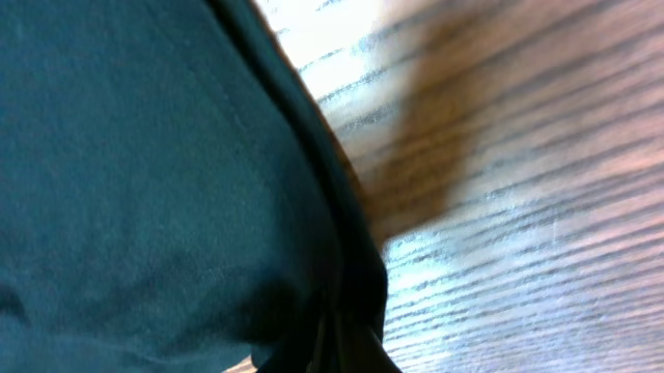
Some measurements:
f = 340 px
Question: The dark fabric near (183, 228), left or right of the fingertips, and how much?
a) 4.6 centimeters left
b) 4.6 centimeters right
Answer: a

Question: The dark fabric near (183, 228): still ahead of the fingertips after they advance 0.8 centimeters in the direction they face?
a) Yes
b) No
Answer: a

